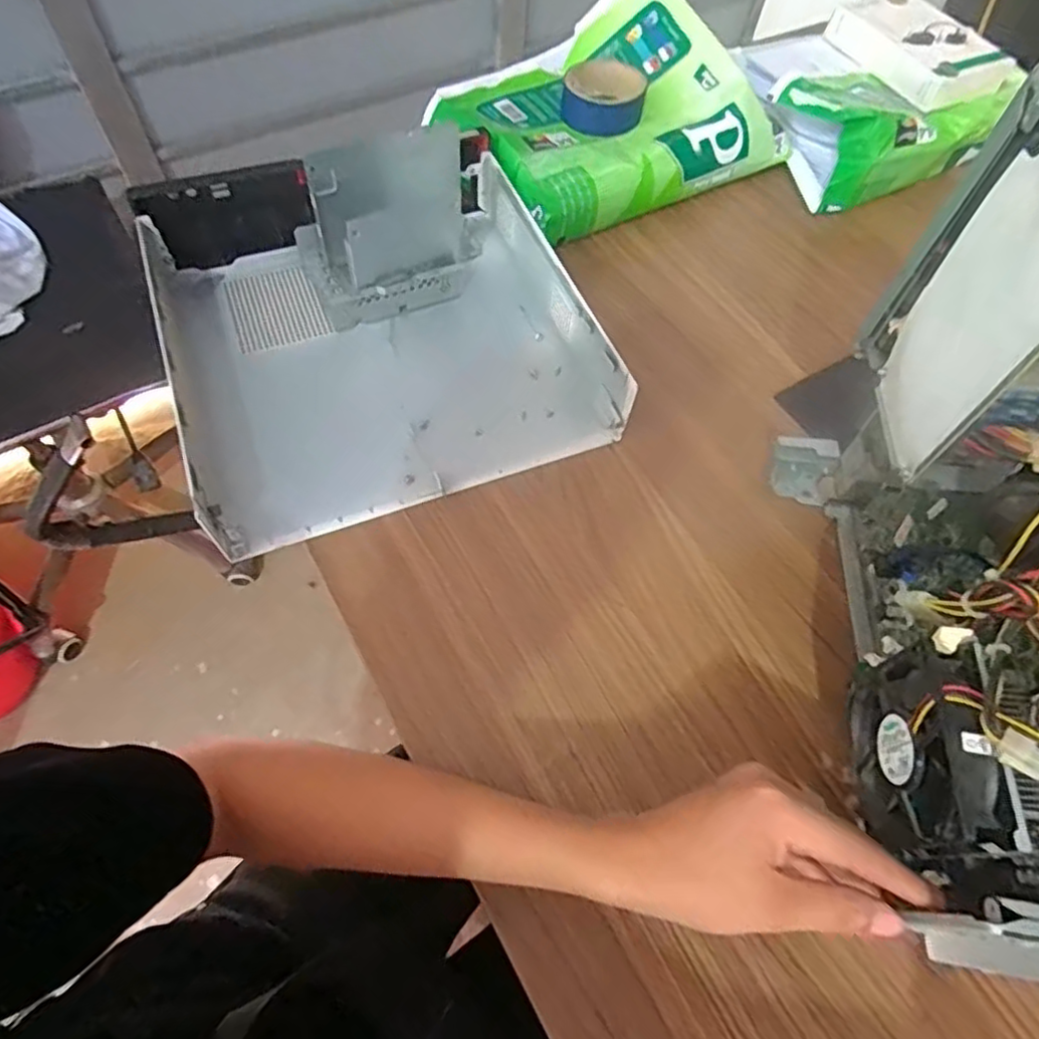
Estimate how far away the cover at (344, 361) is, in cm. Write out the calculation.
Edge pixels: (183, 467), (632, 374)
Real span ≈ 39.3 cm
Span in the image = √((632 − 183)² + (467 − 374)²) = 459 px
Focal length ≈ 640 px
Depth = focal length × real span ÷ span in the image = 640 × 39.3 ÷ 459 = 54.8 cm
